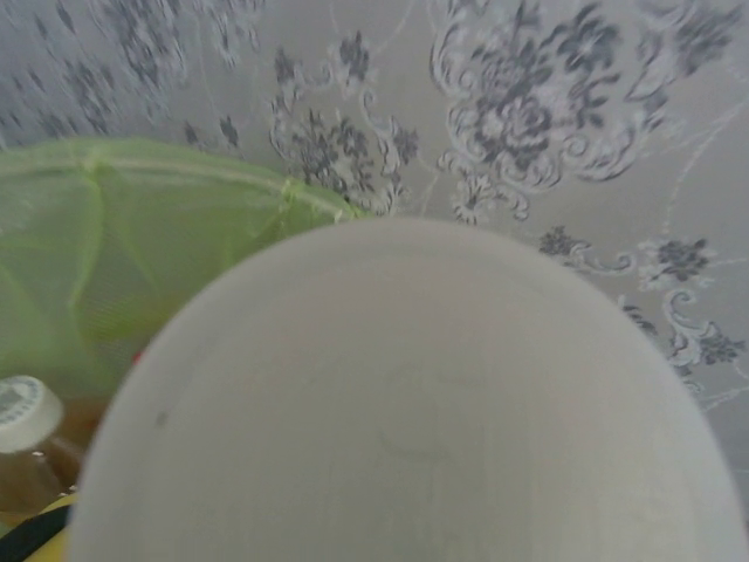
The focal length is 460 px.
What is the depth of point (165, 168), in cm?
17.4
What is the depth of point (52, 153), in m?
0.163
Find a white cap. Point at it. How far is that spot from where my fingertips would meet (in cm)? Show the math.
Where the fingertips would meet: pixel (381, 454), depth ≈ 9.3 cm
White cap: pixel (29, 406), depth ≈ 20.2 cm
Ahead = object depth - fingertip depth = 20.2 - 9.3 = 10.9 cm
Right of the fingertips ≈ -15.6 cm
Down from the fingertips ≈ 2.1 cm
Distance = √(ahead² + right² + down²) = √(10.9² + (-15.6)² + 2.1²) = 19.1 cm
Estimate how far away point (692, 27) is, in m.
0.096
